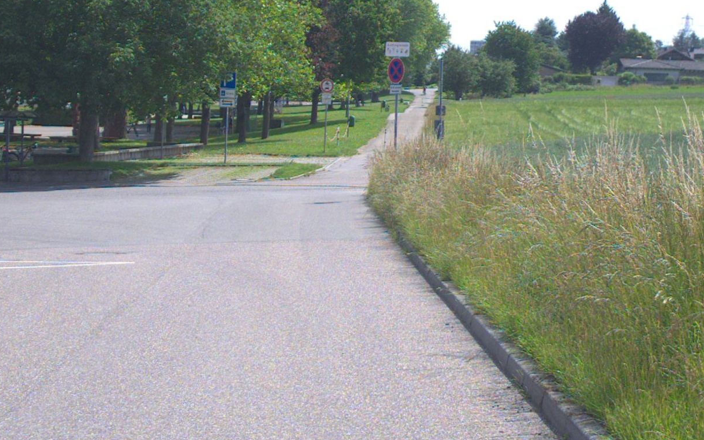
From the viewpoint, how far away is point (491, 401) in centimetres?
1160

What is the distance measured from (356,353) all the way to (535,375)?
7.79 feet

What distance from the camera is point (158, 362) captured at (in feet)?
44.4

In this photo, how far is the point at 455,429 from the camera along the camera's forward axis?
34.6 feet

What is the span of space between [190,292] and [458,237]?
3193mm

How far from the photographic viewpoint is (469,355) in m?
14.1

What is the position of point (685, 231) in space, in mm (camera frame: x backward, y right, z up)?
(-10415, 1745, -58)

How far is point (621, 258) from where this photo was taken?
1055 cm

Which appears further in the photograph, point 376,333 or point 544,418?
point 376,333

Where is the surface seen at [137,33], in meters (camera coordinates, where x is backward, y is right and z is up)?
(-66.22, -7.16, 6.16)

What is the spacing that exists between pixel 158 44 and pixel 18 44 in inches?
188

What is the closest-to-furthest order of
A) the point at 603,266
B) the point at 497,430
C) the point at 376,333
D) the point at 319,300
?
the point at 497,430 → the point at 603,266 → the point at 376,333 → the point at 319,300

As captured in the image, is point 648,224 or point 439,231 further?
point 439,231

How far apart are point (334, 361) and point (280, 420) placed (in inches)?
114

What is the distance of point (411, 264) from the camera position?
24.4 metres

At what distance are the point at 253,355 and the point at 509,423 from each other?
3.64 meters

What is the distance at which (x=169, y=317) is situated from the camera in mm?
16857

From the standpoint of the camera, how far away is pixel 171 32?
66.2 meters

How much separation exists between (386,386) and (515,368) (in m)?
1.26

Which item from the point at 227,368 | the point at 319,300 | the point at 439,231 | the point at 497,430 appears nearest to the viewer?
the point at 497,430

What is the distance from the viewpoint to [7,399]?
1154 centimetres

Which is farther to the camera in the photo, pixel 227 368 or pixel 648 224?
pixel 227 368

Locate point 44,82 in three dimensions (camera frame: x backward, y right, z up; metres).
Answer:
(-65.68, -10.16, 4.53)
